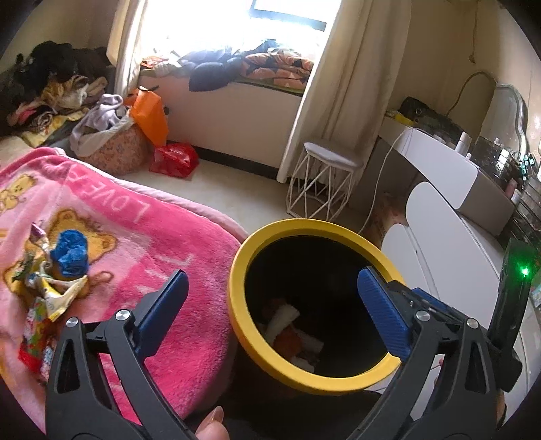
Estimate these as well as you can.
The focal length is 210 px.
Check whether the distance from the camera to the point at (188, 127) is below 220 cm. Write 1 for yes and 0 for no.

1

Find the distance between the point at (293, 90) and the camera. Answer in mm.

1145 mm

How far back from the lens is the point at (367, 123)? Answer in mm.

1095 mm

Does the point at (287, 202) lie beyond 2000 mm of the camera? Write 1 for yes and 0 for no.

0

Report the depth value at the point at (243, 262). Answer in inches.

9.7 in

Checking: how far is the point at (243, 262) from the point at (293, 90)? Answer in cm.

124.6 cm

